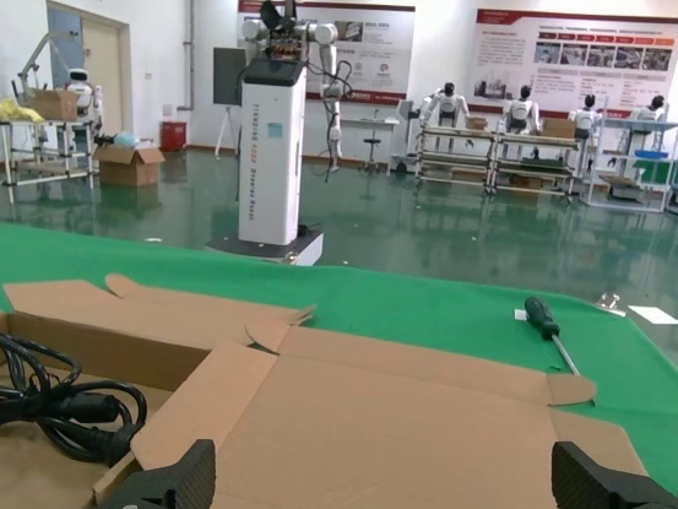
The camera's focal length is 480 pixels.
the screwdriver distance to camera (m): 0.6
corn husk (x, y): Not found
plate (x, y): Not in frame
